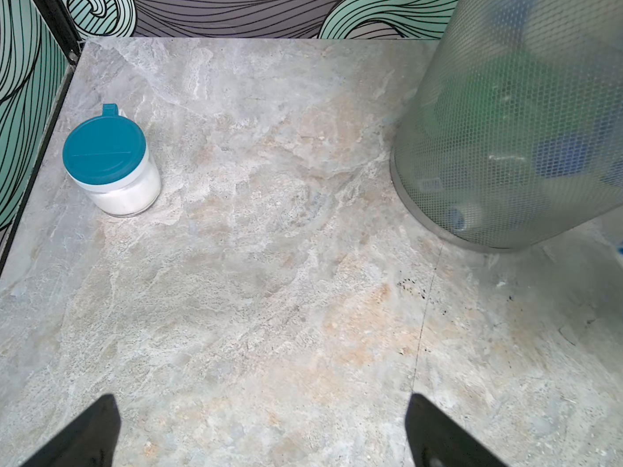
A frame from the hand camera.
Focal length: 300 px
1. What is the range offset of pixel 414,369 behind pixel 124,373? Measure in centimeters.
5.5
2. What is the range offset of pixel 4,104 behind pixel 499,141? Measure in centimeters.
6.0
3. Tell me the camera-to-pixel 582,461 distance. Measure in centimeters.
32.0
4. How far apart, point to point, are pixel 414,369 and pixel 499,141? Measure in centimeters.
21.4
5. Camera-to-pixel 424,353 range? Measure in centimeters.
33.5
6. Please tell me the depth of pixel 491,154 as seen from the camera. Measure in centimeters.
29.7
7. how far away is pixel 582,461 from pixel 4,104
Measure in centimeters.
76.0
